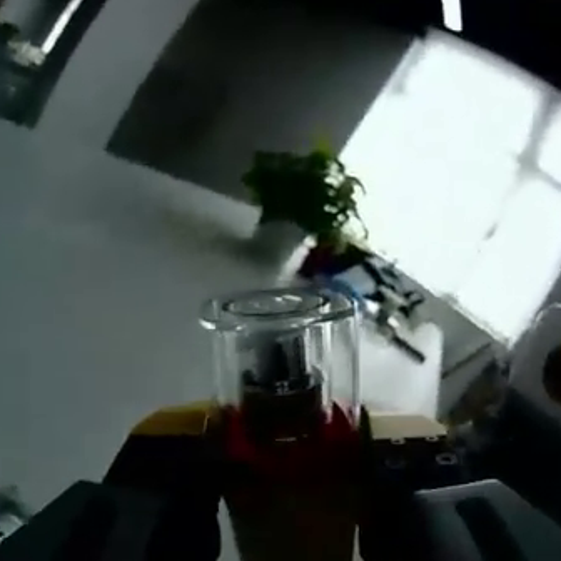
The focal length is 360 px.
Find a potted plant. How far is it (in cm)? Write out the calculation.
Location: (303, 192)
Edge pixels: (260, 205), (356, 195)
Apparent size = √((356 − 260)² + (205 − 195)²) = 97 px
True size ≈ 27.3 cm
Depth = focal length × true size ÷ apparent size = 360 × 27.3 ÷ 97 = 101.3 cm
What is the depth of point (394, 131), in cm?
221.3
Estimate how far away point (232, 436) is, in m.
0.083
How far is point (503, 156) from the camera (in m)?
1.902
